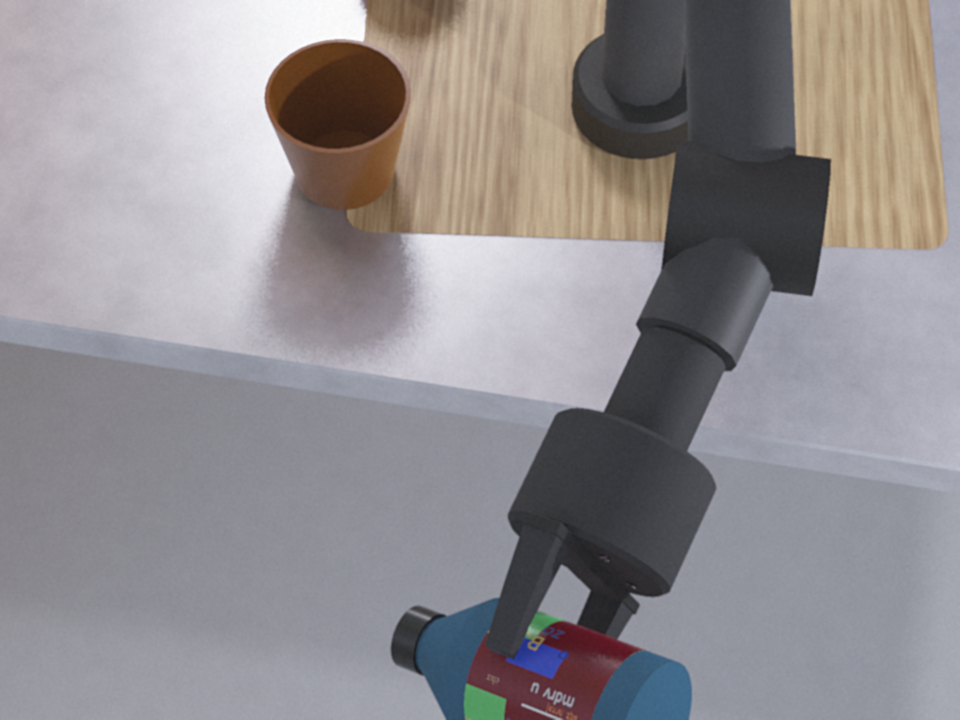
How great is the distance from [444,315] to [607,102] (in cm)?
17.4

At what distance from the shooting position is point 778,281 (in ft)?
3.408

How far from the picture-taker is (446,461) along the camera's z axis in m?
2.145

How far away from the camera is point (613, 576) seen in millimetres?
1017

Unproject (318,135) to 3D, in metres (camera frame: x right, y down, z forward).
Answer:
(-0.103, -0.143, 1.416)

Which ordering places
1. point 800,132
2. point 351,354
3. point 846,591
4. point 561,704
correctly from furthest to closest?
point 846,591 → point 800,132 → point 351,354 → point 561,704

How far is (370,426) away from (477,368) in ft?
2.776

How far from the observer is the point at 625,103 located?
139.2 cm

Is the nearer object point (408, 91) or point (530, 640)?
point (530, 640)

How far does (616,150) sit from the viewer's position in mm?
1404

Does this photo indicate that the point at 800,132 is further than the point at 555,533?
Yes

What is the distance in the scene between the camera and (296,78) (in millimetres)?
1375

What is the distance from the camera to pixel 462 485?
2131 mm

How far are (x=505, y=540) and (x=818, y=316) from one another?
0.797 meters

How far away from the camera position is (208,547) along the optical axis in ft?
6.879

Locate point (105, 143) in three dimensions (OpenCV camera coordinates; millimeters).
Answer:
(-240, -139, 1423)

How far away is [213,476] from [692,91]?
116.4cm
